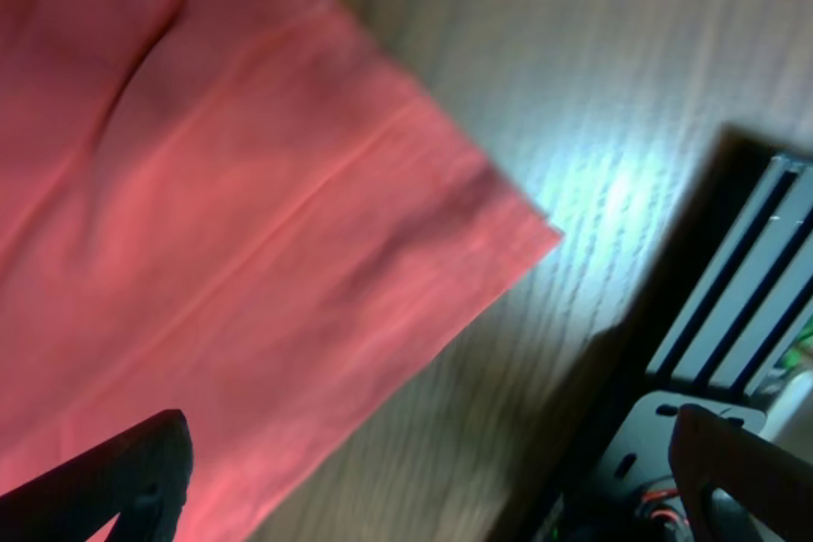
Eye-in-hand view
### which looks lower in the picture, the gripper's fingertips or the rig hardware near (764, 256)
The gripper's fingertips are lower in the picture.

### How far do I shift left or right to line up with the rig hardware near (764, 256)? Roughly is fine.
About 13 centimeters right.

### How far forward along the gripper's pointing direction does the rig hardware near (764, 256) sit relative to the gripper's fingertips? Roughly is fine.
Something like 10 centimeters.

